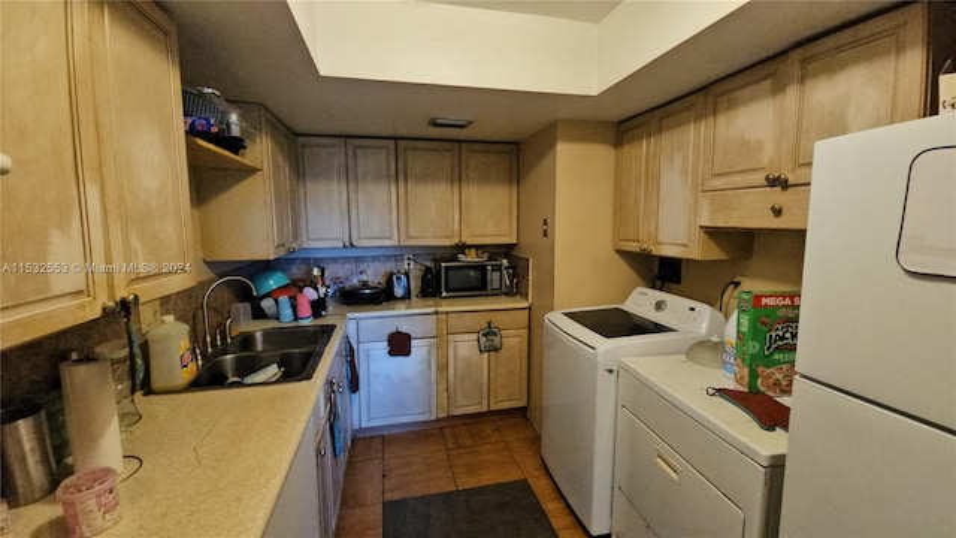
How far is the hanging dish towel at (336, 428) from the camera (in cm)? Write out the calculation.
Opposite edges: (332, 393), (339, 457)
True size ≈ 29.9 cm
Size in the image = √((339 - 332)² + (457 - 393)²) = 64 px
Focal length ≈ 400 px
Depth = focal length · true size / size in the image = 400 · 29.9 / 64 = 186.9 cm
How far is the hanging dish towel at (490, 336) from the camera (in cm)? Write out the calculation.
Opposite edges: (490, 320), (490, 352)
True size ≈ 22.1 cm
Size in the image = 352 - 320 = 32 px
Depth = focal length · true size / size in the image = 400 · 22.1 / 32 = 276.2 cm
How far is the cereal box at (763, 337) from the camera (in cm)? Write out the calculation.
Opposite edges: (769, 291), (761, 392)
True size ≈ 36.3 cm
Size in the image = √((769 - 761)² + (392 - 291)²) = 101 px
Depth = focal length · true size / size in the image = 400 · 36.3 / 101 = 143.8 cm
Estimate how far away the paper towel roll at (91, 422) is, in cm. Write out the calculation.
Opposite edges: (84, 360), (98, 467)
True size ≈ 24.3 cm
Size in the image = √((98 - 84)² + (467 - 360)²) = 108 px
Depth = focal length · true size / size in the image = 400 · 24.3 / 108 = 90.0 cm
